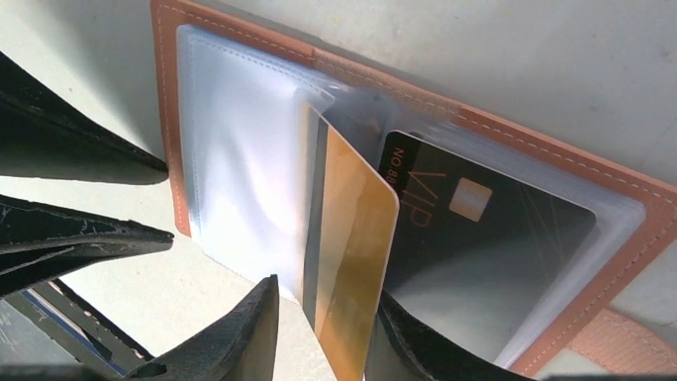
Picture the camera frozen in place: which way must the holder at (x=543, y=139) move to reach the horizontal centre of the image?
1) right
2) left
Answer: 2
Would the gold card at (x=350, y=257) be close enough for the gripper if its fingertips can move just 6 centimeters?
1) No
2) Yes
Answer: 2
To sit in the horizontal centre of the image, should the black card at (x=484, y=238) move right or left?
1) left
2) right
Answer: 1
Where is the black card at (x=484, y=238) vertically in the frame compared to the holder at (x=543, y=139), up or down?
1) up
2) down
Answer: 2
